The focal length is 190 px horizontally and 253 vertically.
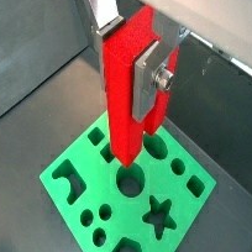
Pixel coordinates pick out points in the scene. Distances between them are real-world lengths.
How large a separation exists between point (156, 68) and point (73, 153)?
0.948 feet

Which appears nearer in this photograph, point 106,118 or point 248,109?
point 248,109

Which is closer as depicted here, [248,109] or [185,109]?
[248,109]

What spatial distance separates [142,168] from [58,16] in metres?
0.39

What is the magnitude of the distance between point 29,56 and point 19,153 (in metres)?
0.19

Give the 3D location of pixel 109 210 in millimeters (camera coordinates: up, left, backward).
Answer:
(-113, 30, -337)

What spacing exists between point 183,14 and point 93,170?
0.30 meters

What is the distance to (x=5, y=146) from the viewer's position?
417mm

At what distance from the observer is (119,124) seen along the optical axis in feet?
0.52

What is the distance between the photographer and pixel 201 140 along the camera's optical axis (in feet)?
1.41

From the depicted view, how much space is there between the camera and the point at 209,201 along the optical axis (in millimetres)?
388

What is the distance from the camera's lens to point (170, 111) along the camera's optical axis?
0.46 m

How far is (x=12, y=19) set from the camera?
1.487ft

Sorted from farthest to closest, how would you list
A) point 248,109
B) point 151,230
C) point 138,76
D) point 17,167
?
point 17,167 → point 248,109 → point 151,230 → point 138,76

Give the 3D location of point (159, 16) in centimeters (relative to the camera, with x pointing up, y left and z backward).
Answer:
(4.3, -1.8, -10.2)

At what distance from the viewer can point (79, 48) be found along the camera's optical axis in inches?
21.92

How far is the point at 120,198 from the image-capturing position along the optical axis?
1.087 ft
